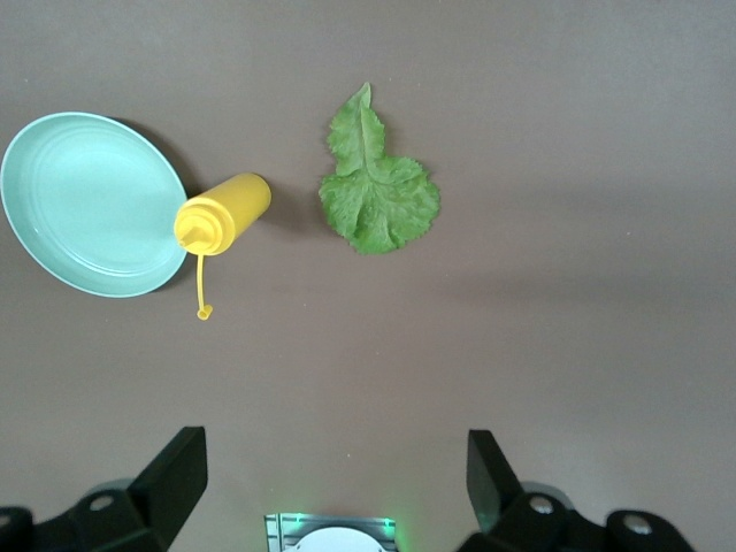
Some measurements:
3D dist the point at 386,534 to the point at 473,150 (m) = 0.574
3D dist the point at 171,289 to the point at 359,344 (m) = 0.233
3D dist the point at 408,89 to the point at 451,293 (m) = 0.225
